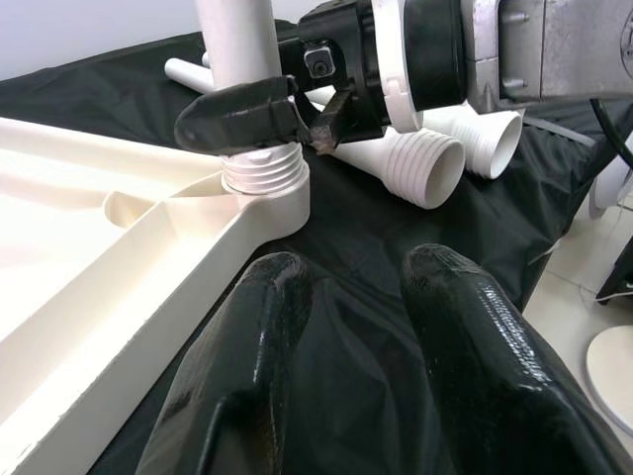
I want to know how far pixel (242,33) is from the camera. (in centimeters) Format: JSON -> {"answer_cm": 17.9}
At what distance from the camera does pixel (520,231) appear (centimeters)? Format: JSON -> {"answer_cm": 26.8}
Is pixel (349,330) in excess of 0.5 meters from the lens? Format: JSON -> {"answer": false}
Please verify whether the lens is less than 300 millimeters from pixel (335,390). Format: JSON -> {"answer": true}
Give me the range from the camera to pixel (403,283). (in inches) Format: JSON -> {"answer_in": 3.8}
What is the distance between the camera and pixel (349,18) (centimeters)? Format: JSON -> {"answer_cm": 15.6}
